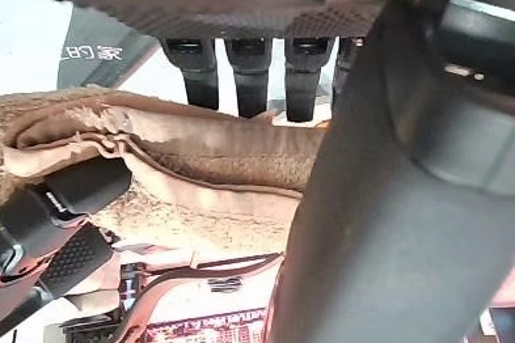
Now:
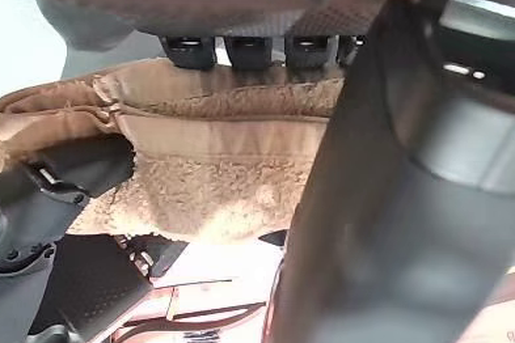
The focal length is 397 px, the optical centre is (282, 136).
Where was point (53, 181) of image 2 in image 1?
moved
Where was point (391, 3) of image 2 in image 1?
on the gripper
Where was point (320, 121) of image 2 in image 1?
hidden
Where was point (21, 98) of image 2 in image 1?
moved
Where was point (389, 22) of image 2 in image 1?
on the gripper
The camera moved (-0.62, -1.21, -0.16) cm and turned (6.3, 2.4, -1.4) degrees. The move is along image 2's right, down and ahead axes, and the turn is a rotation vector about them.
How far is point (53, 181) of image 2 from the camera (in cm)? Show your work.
In image 1: it moved, so can't triangulate
Estimated depth ≈ 15.0 cm
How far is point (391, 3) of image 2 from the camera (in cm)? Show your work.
In image 1: it moves with the camera, so can't triangulate
Estimated depth ≈ 6.5 cm
